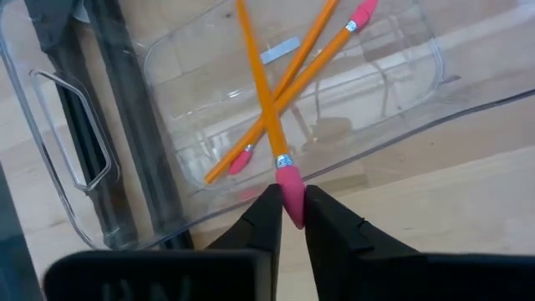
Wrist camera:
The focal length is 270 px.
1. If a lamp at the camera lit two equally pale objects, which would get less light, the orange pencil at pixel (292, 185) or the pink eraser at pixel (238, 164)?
the pink eraser
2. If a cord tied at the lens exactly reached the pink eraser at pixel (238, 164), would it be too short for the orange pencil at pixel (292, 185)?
no
